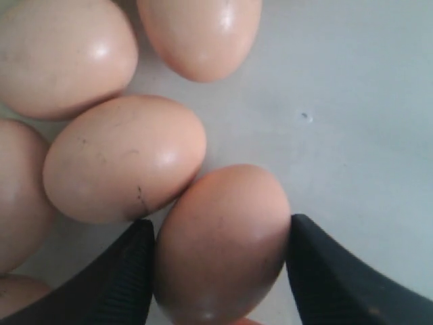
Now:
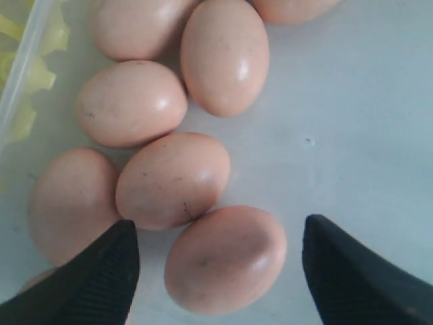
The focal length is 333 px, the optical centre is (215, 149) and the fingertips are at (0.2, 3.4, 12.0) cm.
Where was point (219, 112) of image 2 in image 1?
[194, 75]
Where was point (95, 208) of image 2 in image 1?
[20, 205]
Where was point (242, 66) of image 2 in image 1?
[226, 13]
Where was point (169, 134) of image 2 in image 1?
[117, 97]
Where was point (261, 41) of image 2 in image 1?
out of view
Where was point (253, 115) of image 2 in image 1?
[237, 80]
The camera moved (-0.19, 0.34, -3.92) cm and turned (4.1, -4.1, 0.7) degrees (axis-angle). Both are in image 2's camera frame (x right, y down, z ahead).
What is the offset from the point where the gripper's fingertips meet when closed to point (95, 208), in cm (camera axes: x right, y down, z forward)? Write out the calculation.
Match in image 1: (20, 205)
Lens distortion: small
With the camera's turn undone = (20, 205) rotated by (-4.1, 4.1, -0.7) degrees = (49, 229)
Shift in x = 49 - 95 = -46 px
Pixels from centre = 49 - 215 = -166 px
Depth = (focal length * move right - pixels from centre * move ahead) / shift = (333 * (-0.19) - (-166) * (-3.92)) / (-46) = (-63.27 - 650.72) / (-46) = -713.99 / (-46) = 15.5 cm
Right of the camera = (x - centre x) * depth / focal length = (95 - 215) * 15.5 / 333 = -5.6 cm
Down from the camera = (y - centre y) * depth / focal length = (208 - 149) * 15.5 / 333 = 2.7 cm
From the fingertips = (right, down, depth) - fingertips = (-5.6, 2.7, 15.5) - (0.2, 3.4, 12.0) = (-5.8, -0.7, 3.5) cm
Between the fingers? no
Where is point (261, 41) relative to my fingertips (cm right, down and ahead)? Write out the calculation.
Match in image 1: out of view, so can't triangulate
Estimated depth: about 15.2 cm
Right of the camera = (x - centre x) * depth / focal length = (261 - 215) * 15.2 / 333 = 2.1 cm
Down from the camera = (y - centre y) * depth / focal length = (41 - 149) * 15.2 / 333 = -4.9 cm
From the fingertips = (right, down, depth) - fingertips = (2.1, -4.9, 15.2) - (0.2, 3.4, 12.0) = (1.9, -8.3, 3.2) cm
Between the fingers? no
